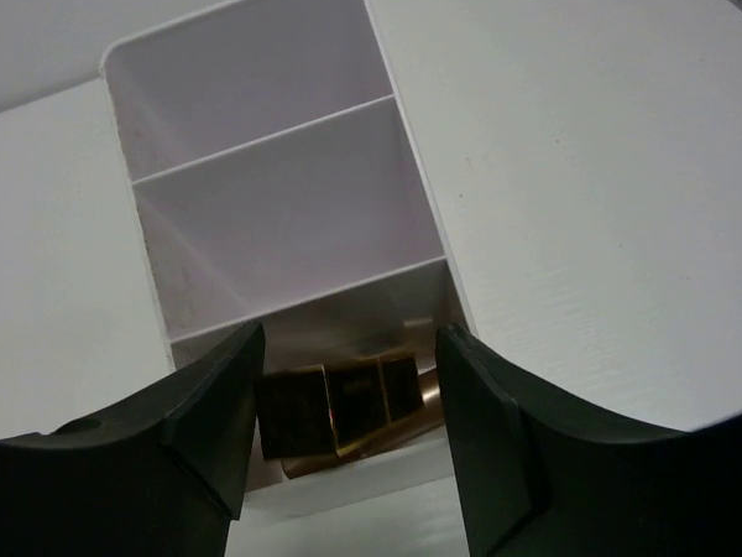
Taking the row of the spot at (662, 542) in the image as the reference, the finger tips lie above it.
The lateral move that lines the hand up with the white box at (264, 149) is 28mm left.
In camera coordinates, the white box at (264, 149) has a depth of 162mm.
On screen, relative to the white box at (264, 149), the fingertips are lower.
